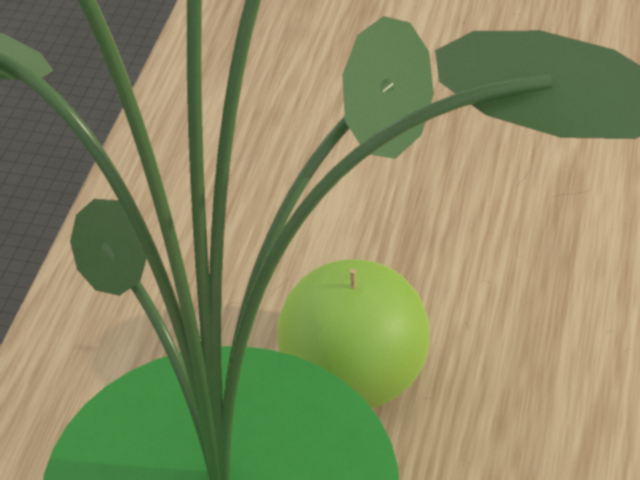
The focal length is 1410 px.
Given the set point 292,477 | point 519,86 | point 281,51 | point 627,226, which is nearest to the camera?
point 519,86

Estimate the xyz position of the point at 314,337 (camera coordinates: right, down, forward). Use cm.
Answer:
(-0.2, 4.2, 60.4)

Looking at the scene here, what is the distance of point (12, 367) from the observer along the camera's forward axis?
2.178ft

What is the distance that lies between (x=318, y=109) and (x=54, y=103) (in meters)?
0.419

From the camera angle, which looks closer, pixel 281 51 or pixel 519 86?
pixel 519 86

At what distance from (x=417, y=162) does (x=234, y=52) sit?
40.4cm

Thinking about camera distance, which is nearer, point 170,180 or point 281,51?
point 170,180

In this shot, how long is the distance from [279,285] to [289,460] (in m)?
0.215

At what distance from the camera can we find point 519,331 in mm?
674

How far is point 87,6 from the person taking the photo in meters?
0.336

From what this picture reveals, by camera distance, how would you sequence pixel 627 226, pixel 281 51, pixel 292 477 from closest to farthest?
pixel 292 477 → pixel 627 226 → pixel 281 51

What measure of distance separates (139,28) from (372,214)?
1.478m

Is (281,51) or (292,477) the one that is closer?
(292,477)

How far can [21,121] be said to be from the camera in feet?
6.556

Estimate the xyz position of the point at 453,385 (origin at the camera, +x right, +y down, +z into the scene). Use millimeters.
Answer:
(62, 67, 652)

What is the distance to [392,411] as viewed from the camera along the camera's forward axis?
2.105ft

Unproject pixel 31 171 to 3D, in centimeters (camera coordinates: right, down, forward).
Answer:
(-39.4, -9.4, 192.5)

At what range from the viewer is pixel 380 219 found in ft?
2.390

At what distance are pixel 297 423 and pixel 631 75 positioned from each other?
0.195 m

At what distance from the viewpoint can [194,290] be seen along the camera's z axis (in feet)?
2.284

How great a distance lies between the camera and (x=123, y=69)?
35.2cm

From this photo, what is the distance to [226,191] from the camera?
390 millimetres

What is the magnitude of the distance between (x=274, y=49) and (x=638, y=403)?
315 mm
